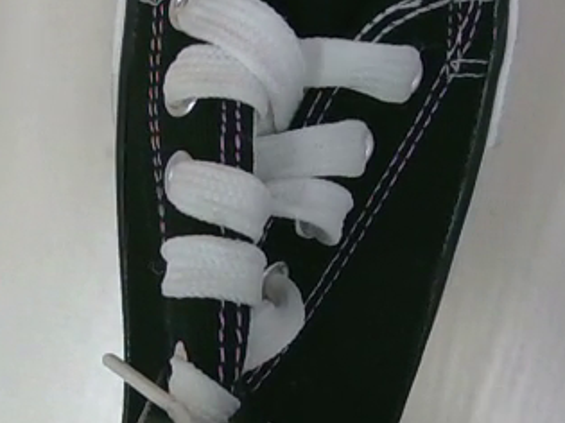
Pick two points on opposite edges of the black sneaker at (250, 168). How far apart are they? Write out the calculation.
True size ≈ 7.4 cm
Edge pixels: (120, 158), (472, 185)
Size in the image = √((472 - 120)² + (185 - 158)²) = 353 px
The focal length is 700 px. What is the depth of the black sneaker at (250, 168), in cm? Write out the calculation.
Distance from the camera = focal length × true size / size in the image = 700 × 7.4 / 353 = 14.7 cm
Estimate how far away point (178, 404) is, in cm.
11.8
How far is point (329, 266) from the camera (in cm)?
14.3
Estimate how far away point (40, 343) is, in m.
0.304
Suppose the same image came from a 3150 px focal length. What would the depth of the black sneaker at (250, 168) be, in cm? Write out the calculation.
Distance from the camera = focal length × true size / size in the image = 3150 × 7.4 / 353 = 66.0 cm
